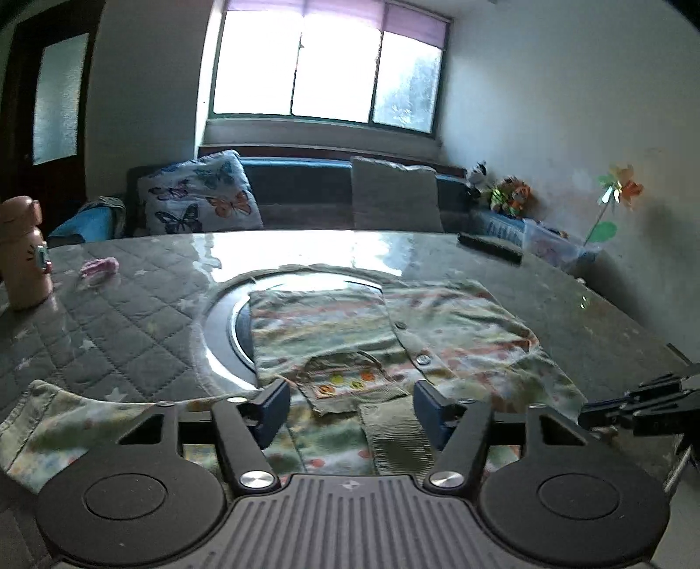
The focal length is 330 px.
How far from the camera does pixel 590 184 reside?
4.658 ft

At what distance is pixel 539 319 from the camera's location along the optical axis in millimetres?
437

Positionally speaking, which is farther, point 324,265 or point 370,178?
point 370,178

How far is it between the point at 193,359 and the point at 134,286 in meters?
0.202

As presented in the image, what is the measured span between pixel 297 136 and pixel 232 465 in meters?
2.696

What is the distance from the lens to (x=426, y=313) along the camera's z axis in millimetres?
411

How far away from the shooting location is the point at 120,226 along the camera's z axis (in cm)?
131.4

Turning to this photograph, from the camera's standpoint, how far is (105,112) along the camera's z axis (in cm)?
127.6

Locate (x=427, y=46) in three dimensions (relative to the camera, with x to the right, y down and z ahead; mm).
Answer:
(712, -2501, 2313)

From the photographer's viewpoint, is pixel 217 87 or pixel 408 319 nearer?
pixel 408 319

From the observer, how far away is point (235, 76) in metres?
2.043

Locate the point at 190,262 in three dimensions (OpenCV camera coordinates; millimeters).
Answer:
(-257, -71, 468)

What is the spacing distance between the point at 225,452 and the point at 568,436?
93mm

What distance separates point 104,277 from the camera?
389 mm

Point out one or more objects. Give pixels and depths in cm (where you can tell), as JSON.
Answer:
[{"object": "pink bottle", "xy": [21, 253]}, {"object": "glass turntable ring", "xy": [223, 332]}, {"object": "pale green shirt", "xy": [394, 332], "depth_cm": 36.3}, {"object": "dark remote", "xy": [490, 250], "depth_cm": 71.4}]

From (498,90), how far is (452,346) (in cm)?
256.2

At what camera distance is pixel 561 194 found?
1.635 metres

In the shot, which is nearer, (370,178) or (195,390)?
(195,390)
